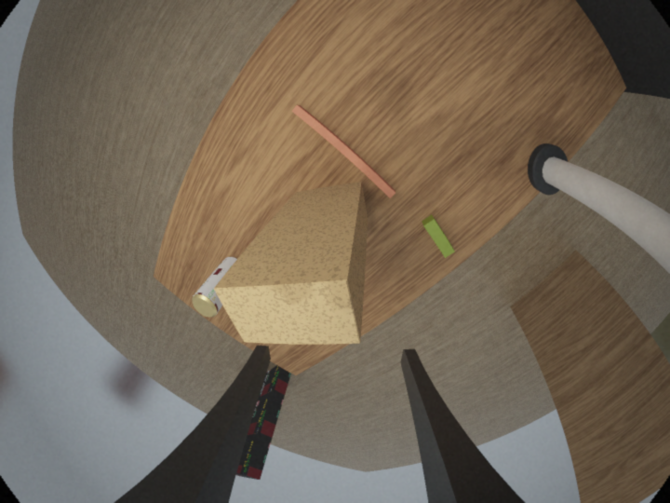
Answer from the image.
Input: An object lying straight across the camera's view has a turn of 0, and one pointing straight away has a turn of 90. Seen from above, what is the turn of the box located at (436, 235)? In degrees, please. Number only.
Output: 49
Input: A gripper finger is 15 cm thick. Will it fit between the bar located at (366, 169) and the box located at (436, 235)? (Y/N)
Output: N
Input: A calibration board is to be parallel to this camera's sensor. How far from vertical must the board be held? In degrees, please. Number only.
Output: 59
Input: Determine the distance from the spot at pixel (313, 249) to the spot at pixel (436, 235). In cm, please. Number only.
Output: 26
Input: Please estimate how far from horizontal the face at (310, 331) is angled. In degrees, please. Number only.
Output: 0
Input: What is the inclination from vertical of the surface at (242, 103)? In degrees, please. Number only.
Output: 90
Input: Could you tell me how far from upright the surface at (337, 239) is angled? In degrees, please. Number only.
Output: 0
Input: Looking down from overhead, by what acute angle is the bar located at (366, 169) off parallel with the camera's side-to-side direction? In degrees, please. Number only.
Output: 41
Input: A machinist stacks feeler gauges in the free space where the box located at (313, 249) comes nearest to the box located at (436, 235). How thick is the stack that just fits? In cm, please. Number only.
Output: 9
